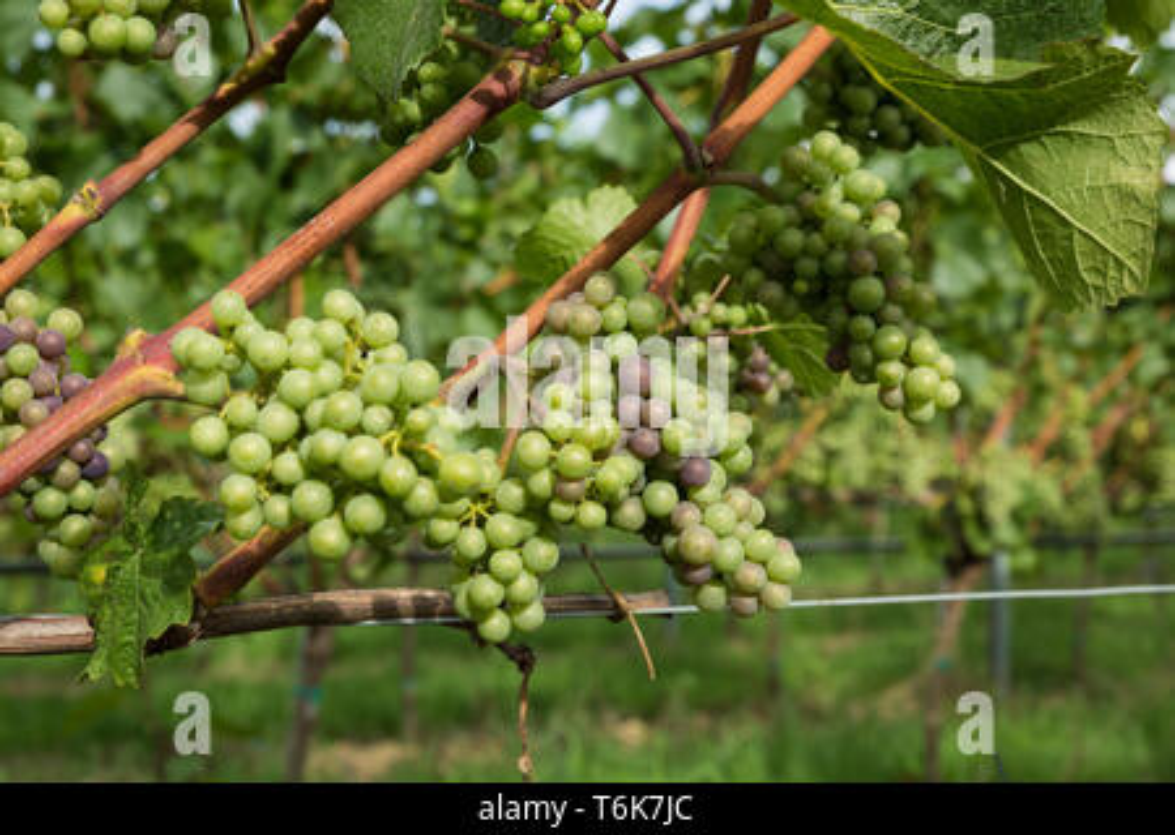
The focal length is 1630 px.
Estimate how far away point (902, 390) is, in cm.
60.2
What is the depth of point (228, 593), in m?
0.534
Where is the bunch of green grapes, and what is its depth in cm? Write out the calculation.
Location: (648, 447)
Edges: (549, 309), (763, 606)
Size in pixels = √((763 - 549)² + (606 - 309)²) = 366 px
Physical size ≈ 11.8 cm
Depth = focal length × physical size / size in pixels = 1630 × 11.8 / 366 = 52.6 cm
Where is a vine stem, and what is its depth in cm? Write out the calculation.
Location: (612, 246)
Edges: (228, 559), (831, 43)
Size in pixels = √((831 - 228)² + (559 - 43)²) = 794 px
Physical size ≈ 26.7 cm
Depth = focal length × physical size / size in pixels = 1630 × 26.7 / 794 = 54.8 cm
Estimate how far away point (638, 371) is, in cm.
52.6
